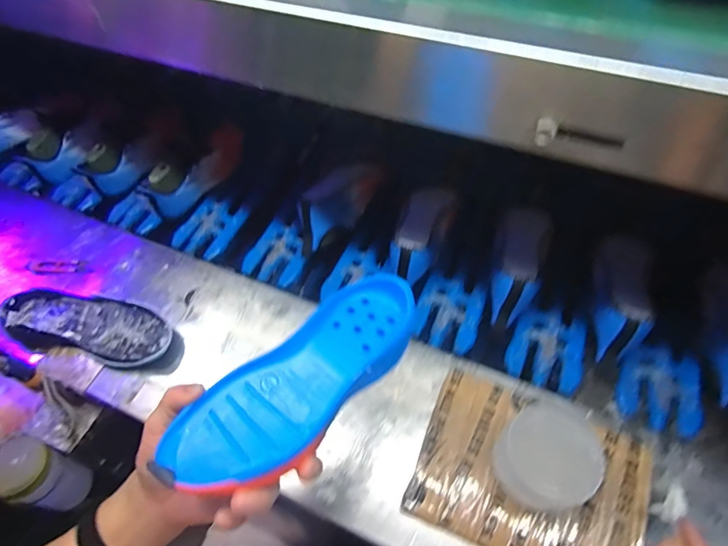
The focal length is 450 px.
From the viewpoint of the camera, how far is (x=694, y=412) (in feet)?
1.99

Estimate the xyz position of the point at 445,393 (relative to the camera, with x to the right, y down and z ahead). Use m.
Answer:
(0.099, 0.150, 0.571)

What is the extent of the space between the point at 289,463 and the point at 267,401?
0.05 metres

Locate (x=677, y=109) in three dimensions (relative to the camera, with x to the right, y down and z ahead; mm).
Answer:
(460, -241, 700)

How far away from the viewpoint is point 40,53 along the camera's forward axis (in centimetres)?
83.5

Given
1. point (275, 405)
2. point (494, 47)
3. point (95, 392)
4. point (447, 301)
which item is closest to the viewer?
point (494, 47)

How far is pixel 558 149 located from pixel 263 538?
1.981 ft

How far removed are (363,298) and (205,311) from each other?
329 mm

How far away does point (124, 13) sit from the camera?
2.966 ft

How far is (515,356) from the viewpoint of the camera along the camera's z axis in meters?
0.65

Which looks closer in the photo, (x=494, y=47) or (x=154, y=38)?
(x=494, y=47)

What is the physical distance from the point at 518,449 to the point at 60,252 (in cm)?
72.7

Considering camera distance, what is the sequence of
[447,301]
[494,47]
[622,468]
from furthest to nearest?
1. [447,301]
2. [622,468]
3. [494,47]

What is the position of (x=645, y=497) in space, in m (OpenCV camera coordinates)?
(0.298, 0.240, 0.504)

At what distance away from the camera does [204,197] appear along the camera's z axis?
0.82m

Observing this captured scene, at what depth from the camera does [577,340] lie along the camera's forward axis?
2.188 feet

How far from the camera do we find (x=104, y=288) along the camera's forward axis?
0.67m

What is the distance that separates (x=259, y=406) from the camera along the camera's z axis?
1.152ft

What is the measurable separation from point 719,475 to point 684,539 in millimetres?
153

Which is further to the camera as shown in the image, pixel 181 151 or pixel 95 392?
pixel 181 151

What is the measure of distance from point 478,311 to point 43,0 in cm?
114.3

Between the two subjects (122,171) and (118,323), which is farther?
(122,171)

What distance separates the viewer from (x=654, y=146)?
732 millimetres
